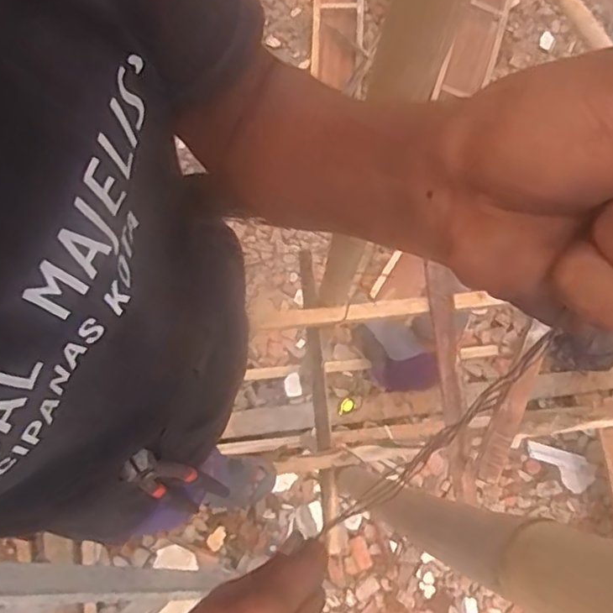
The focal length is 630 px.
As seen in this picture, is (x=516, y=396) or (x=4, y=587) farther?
(x=516, y=396)

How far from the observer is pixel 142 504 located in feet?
1.816

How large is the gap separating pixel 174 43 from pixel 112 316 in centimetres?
13.5

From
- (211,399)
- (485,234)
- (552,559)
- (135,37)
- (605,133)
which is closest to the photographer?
(605,133)

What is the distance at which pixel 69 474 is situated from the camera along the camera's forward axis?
40.2 centimetres

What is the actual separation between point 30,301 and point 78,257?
2.8 centimetres

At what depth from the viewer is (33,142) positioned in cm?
23.4

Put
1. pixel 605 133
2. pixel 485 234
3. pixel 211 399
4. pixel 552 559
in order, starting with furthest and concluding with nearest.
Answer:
pixel 211 399
pixel 552 559
pixel 485 234
pixel 605 133

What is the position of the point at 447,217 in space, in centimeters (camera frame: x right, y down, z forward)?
(4.6, -2.9, 20.1)

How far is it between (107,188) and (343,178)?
0.109 meters

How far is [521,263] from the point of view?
0.612 feet

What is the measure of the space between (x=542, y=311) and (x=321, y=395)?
1435 mm

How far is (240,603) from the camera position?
35.2 cm

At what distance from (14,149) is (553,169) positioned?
7.17 inches

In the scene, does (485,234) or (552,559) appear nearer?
(485,234)

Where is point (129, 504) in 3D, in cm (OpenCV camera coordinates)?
(-15.1, 16.9, 53.9)

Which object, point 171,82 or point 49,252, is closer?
point 49,252

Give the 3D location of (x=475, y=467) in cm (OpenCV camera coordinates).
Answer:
(39.7, 37.7, 146.1)

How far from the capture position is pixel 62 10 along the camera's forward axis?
0.232 metres

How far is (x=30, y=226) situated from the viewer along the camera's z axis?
0.803ft

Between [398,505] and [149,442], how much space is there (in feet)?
1.217

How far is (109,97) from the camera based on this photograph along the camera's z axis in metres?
0.268

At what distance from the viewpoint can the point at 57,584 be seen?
1.353 meters
